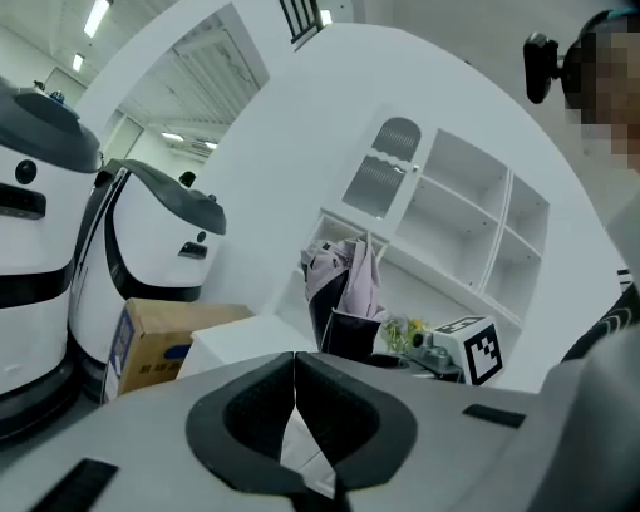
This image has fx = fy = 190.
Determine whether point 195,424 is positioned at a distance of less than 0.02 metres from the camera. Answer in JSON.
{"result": false}
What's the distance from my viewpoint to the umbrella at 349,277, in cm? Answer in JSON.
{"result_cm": 18.8}
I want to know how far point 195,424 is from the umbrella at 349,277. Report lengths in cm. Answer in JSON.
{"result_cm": 16.7}
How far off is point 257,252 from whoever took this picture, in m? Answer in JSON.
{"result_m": 1.100}
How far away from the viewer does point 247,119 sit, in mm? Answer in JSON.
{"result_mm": 1346}
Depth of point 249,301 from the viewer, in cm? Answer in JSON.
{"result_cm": 104.9}
